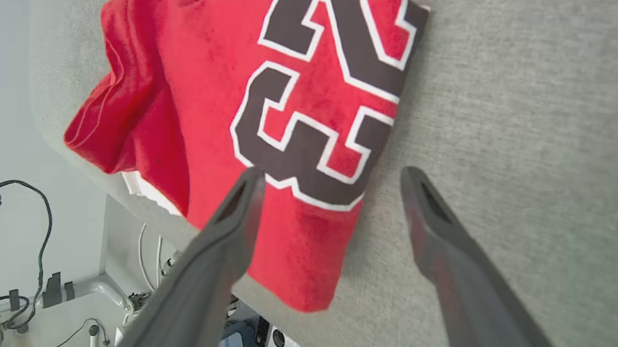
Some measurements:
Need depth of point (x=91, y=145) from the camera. 8.4 in
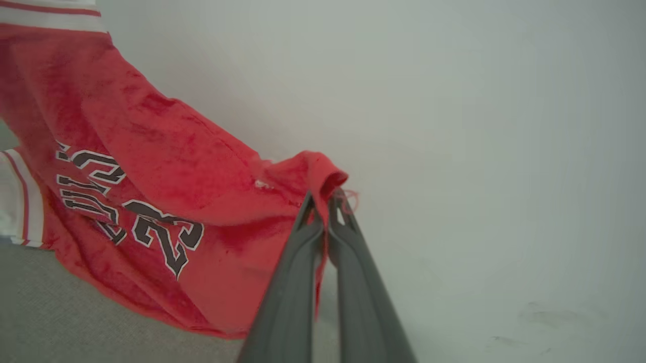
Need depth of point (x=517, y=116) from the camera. 9.3 in
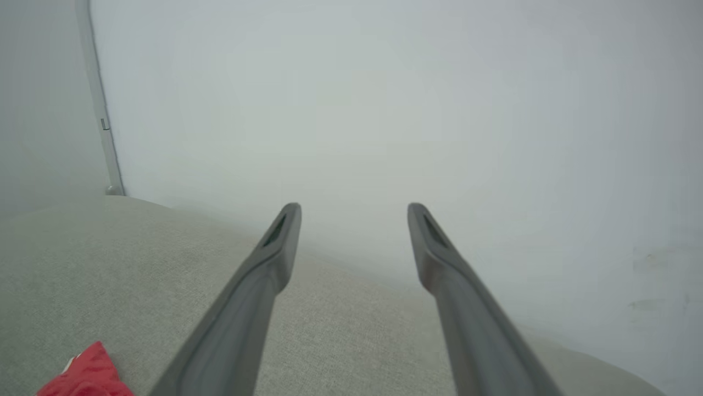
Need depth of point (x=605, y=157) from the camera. 15.9 in
